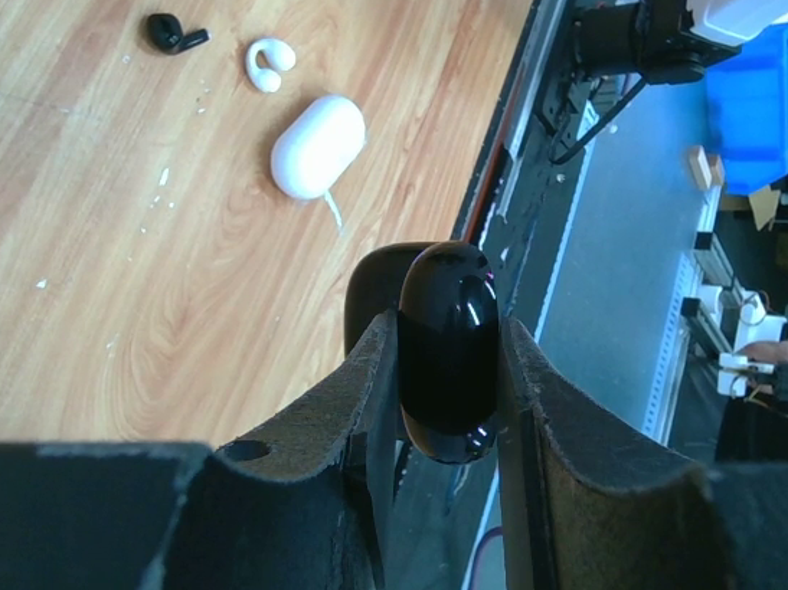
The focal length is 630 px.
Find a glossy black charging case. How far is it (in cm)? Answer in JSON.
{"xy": [450, 364], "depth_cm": 13.5}
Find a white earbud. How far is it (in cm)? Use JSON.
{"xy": [267, 59], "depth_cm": 32.8}
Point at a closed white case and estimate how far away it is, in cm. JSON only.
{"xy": [317, 146], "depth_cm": 33.6}
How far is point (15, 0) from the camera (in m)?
0.241
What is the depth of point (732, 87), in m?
0.907
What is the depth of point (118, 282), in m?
0.280
